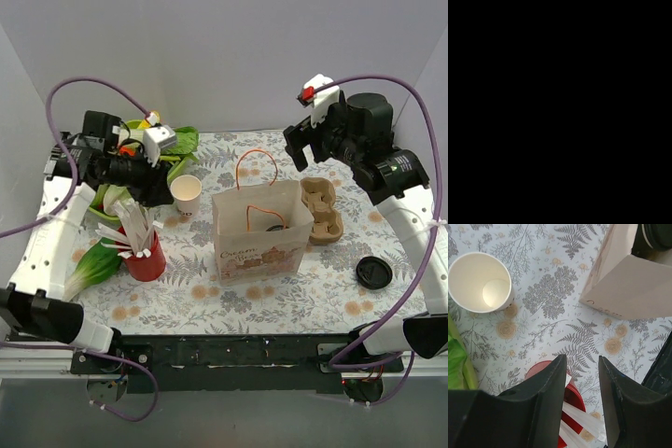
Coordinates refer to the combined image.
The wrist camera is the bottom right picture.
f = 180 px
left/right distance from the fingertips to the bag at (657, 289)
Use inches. 3.1 in to the right
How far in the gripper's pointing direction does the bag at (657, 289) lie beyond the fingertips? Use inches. Around 3.1 in
